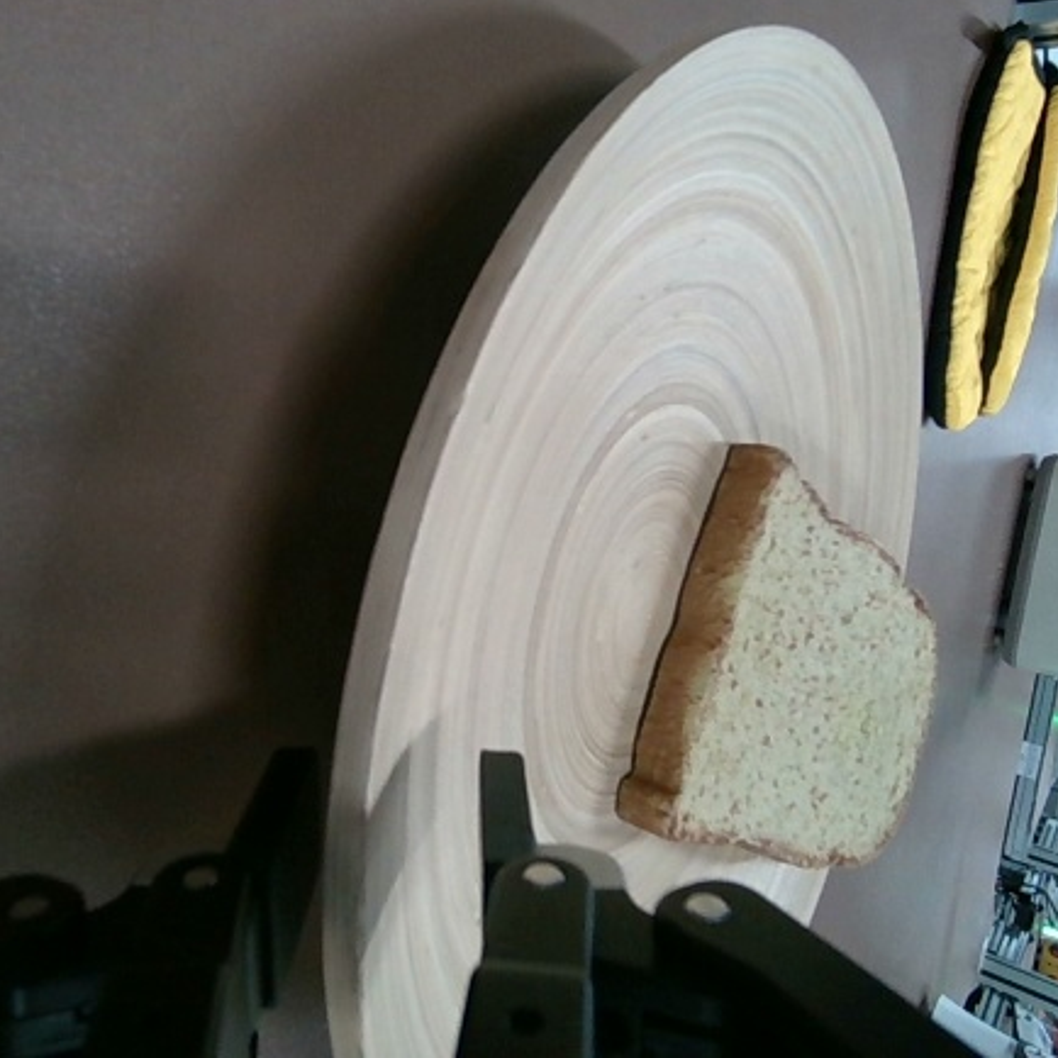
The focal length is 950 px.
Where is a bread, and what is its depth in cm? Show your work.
Pixel: (786, 710)
Opposite edges: (747, 846), (845, 525)
Size in pixels = √((845 - 747)² + (846 - 525)²) = 336 px
Physical size ≈ 10.7 cm
Depth = focal length × physical size / size in pixels = 950 × 10.7 / 336 = 30.3 cm
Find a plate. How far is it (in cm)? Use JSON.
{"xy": [700, 284], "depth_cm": 24.6}
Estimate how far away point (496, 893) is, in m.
0.115
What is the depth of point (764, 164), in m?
0.234
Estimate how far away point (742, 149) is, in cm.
22.1
